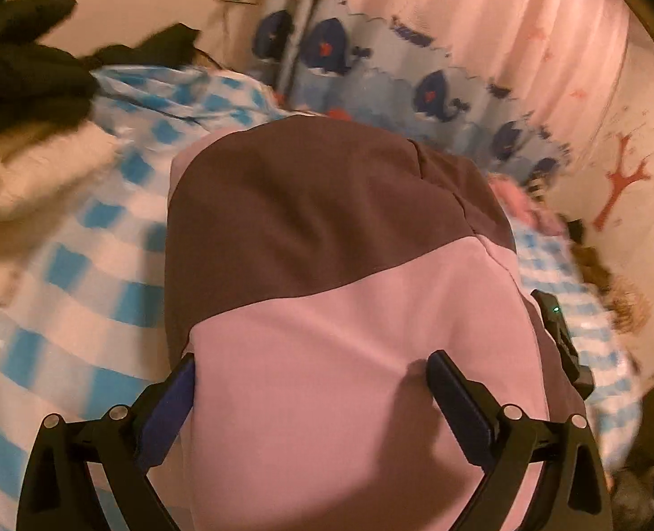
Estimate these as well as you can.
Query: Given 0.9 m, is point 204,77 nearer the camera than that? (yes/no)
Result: Yes.
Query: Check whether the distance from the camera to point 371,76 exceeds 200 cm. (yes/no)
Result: No.
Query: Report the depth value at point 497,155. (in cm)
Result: 103.1 cm.
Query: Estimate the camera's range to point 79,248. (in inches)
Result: 9.3 in.
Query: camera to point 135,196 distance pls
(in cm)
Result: 34.3 cm.
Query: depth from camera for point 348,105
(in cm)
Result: 90.8 cm.
